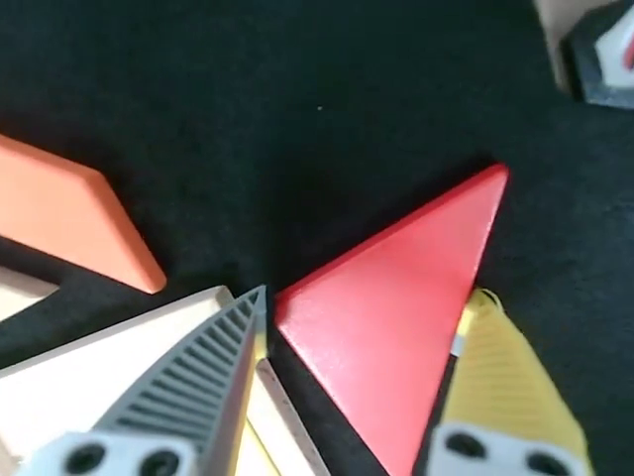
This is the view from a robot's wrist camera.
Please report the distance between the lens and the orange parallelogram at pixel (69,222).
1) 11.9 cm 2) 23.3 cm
1
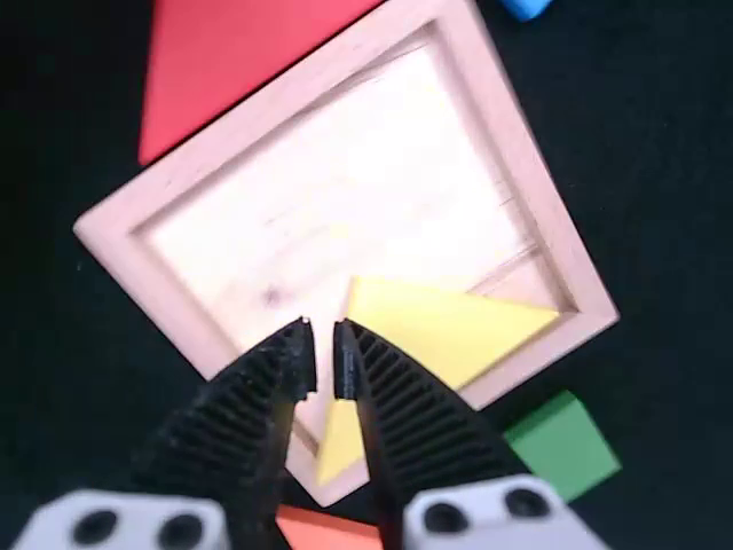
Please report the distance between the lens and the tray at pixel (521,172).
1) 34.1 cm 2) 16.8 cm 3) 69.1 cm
2
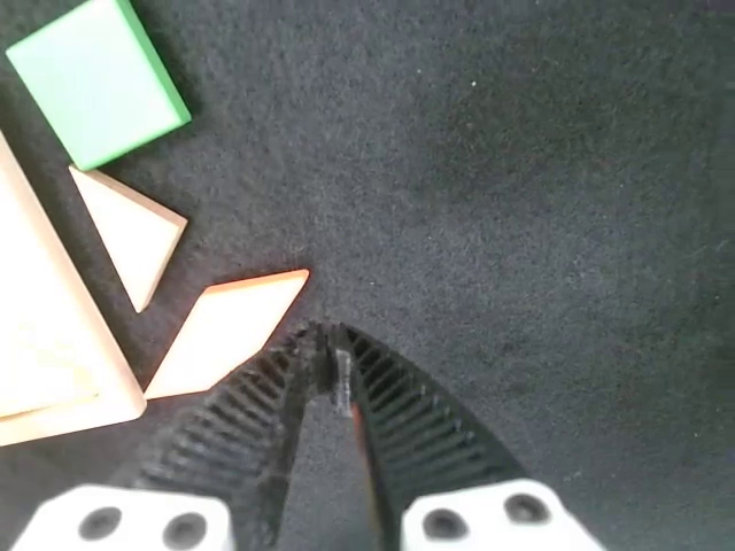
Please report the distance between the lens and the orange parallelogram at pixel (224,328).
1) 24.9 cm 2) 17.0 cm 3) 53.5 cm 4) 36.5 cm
2
